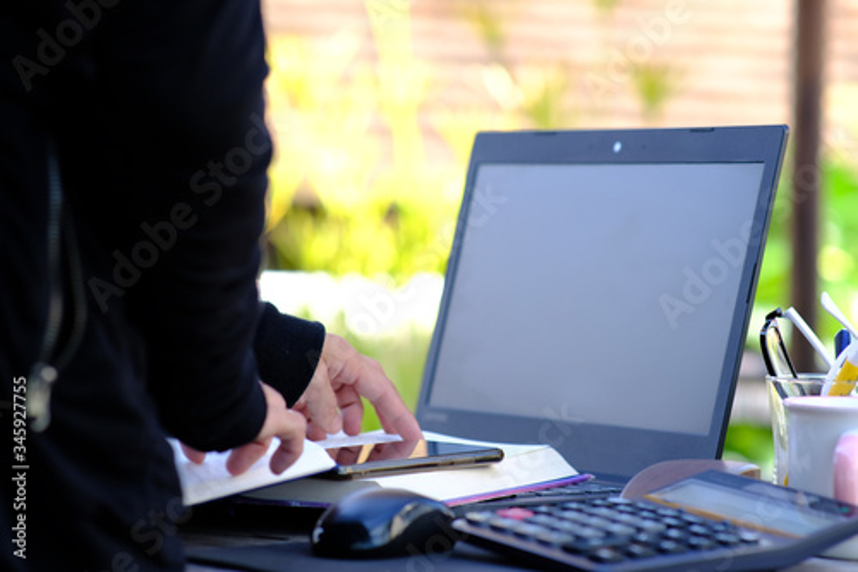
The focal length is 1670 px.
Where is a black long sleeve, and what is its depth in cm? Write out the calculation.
Pixel: (287, 351)
Edge pixels: (271, 304), (294, 404)
Apparent span = √((294 − 271)² + (404 − 304)²) = 103 px
True span ≈ 7.7 cm
Depth = focal length × true span ÷ apparent span = 1670 × 7.7 ÷ 103 = 124.8 cm
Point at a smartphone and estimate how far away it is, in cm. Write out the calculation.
Pixel: (407, 457)
Edge pixels: (323, 474), (501, 452)
Apparent span = √((501 − 323)² + (474 − 452)²) = 179 px
True span ≈ 13.3 cm
Depth = focal length × true span ÷ apparent span = 1670 × 13.3 ÷ 179 = 124.1 cm
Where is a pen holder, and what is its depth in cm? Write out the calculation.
Pixel: (781, 414)
Edge pixels: (774, 481), (798, 375)
Apparent span = √((798 − 774)² + (481 − 375)²) = 109 px
True span ≈ 7.8 cm
Depth = focal length × true span ÷ apparent span = 1670 × 7.8 ÷ 109 = 119.5 cm
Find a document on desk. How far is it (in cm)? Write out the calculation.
Pixel: (431, 483)
Edge pixels: (246, 493), (572, 469)
Apparent span = √((572 − 246)² + (493 − 469)²) = 327 px
True span ≈ 24.1 cm
Depth = focal length × true span ÷ apparent span = 1670 × 24.1 ÷ 327 = 123.1 cm
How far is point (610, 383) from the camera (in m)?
1.403
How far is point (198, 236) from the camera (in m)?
0.943
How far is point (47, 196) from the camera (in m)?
0.915
